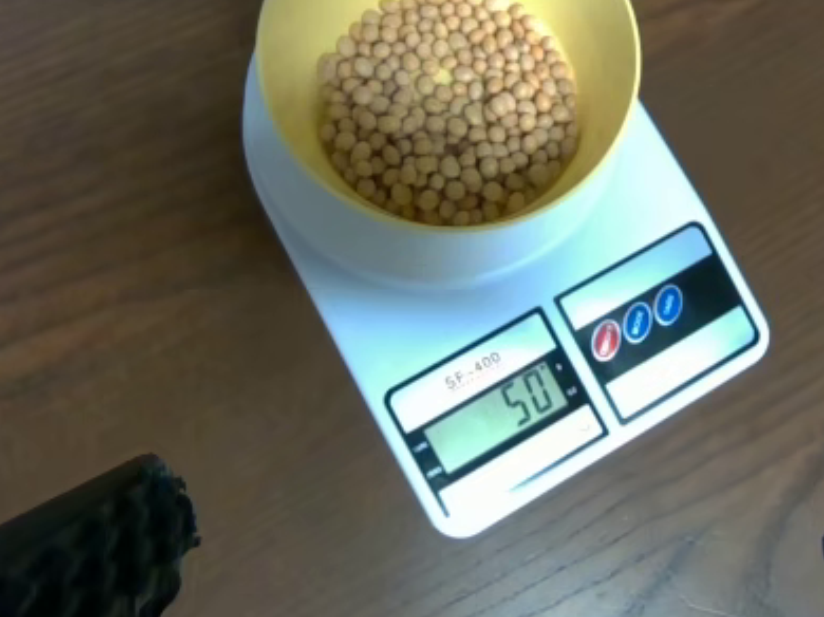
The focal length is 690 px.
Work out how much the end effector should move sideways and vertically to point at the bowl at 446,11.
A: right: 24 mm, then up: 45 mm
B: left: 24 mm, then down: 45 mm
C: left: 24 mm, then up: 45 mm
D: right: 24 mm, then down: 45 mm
C
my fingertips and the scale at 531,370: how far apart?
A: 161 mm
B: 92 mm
A
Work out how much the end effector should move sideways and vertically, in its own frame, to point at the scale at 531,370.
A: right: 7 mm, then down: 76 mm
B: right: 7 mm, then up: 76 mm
A
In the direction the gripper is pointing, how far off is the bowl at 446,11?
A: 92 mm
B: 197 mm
B
